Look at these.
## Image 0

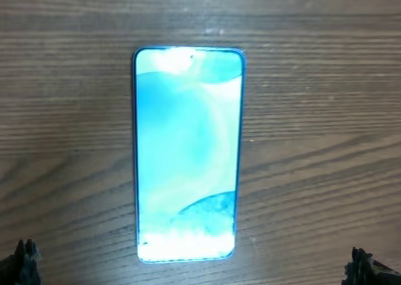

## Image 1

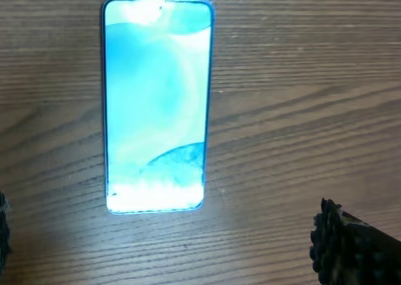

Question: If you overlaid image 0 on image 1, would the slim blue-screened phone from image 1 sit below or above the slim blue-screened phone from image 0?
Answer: above

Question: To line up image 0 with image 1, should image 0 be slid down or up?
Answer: up

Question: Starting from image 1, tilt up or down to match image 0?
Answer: up

